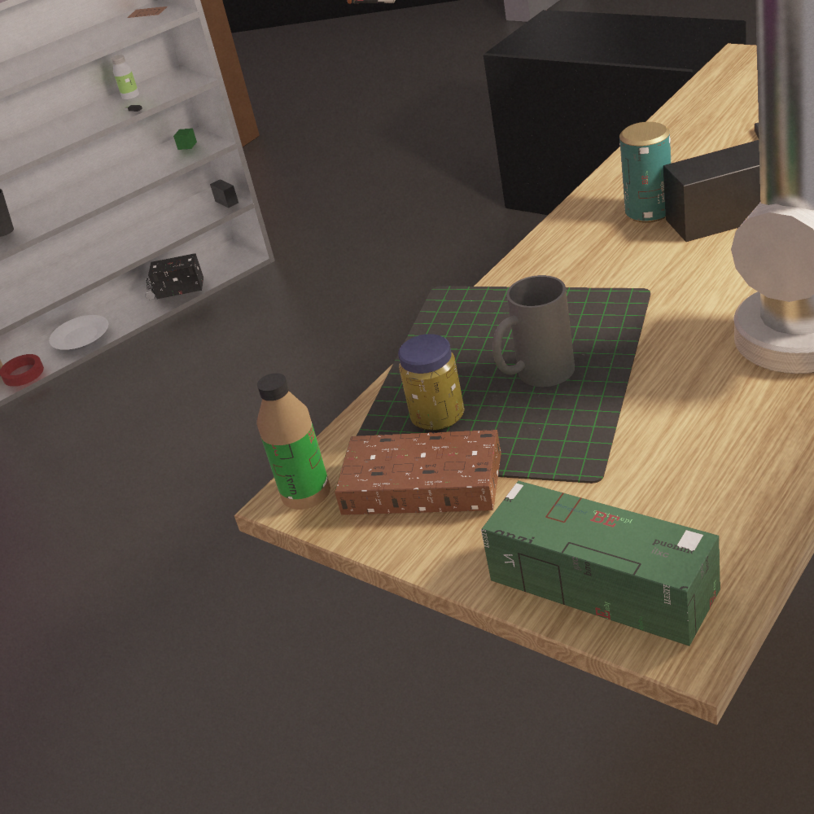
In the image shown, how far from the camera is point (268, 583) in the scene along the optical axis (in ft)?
7.01

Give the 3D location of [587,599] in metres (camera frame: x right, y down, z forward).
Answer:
(0.163, 0.174, 1.046)

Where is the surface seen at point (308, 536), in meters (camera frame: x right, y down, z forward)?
(-0.104, 0.135, 1.209)

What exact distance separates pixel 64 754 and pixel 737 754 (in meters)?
1.07

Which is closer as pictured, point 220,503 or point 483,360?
point 483,360

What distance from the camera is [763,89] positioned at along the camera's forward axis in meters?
1.13

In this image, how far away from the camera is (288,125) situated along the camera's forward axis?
3.84m

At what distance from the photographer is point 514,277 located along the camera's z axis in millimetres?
1542

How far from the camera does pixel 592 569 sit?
1.01 meters

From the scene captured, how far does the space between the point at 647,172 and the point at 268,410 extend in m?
0.67

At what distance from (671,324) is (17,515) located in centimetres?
158.0

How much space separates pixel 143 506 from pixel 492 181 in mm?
1442

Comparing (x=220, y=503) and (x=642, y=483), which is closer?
(x=642, y=483)

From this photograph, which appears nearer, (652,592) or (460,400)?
(652,592)

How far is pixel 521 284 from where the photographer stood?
51.97 inches

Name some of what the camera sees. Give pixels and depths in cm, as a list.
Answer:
- box (712,190): 149.7 cm
- jar (431,382): 125.8 cm

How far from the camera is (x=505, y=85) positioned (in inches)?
113.15

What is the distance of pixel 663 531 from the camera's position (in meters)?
1.02
